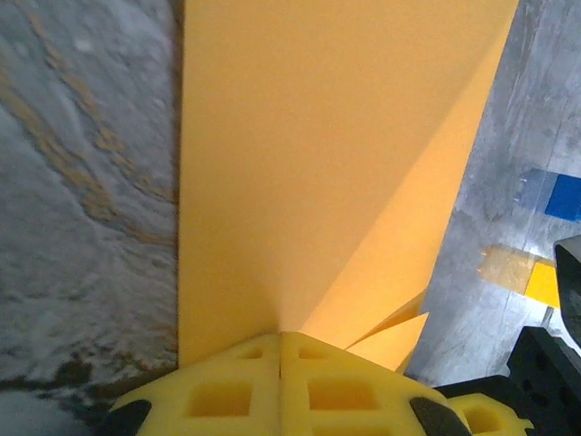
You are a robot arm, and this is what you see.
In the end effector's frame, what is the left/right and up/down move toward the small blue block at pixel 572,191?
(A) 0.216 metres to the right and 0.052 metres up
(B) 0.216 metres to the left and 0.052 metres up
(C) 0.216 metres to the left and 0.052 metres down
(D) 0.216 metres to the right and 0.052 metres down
D
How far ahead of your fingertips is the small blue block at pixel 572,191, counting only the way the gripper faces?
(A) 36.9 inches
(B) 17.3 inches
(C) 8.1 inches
C
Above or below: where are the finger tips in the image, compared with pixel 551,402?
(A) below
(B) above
B
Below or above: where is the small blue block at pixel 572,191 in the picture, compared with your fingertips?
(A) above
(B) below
A
